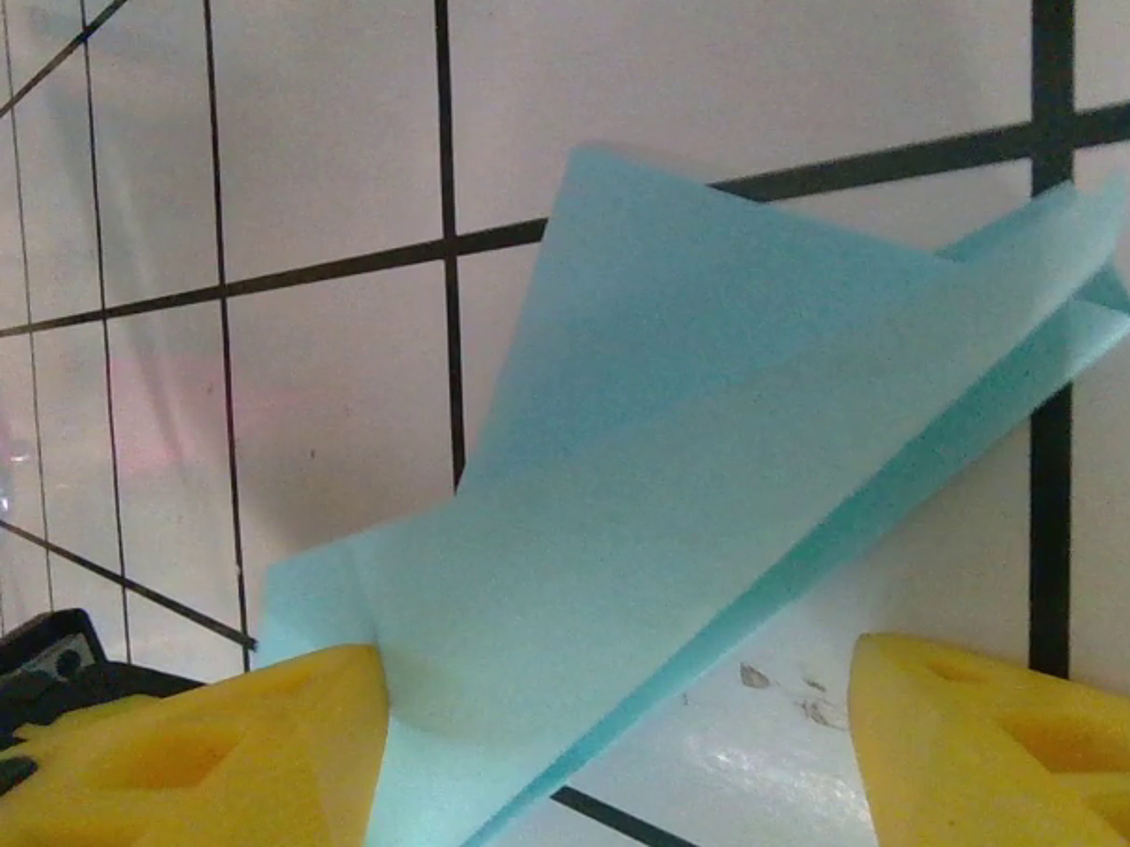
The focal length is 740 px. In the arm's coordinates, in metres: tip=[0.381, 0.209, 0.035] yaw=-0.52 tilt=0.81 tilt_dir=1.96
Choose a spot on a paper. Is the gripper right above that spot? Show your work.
Paper: at (739, 385)
Where the gripper would land: (694, 641)
Offset right in the picture ≈ 0.009 m
Offset up in the picture ≈ 0.037 m
Picture right, in the arm's axes = (cos(yaw), sin(yaw)) = (cos(-0.52), sin(-0.52)) = (0.868, -0.497)
Picture up, in the arm's axes = (-sin(yaw), cos(yaw)) = (0.497, 0.868)
Move = offset right × picture right + offset up × picture up = 0.009 × (0.868, -0.497) + 0.037 × (0.497, 0.868) = (0.026, 0.028) m
Goal = tip + move = (0.381, 0.209) + (0.026, 0.028) = (0.407, 0.237) m
Distance to move = √(0.026² + 0.028²) = 0.038 m
Lined up (within 0.02 m)? 0.038 ≥ 0.02, so no
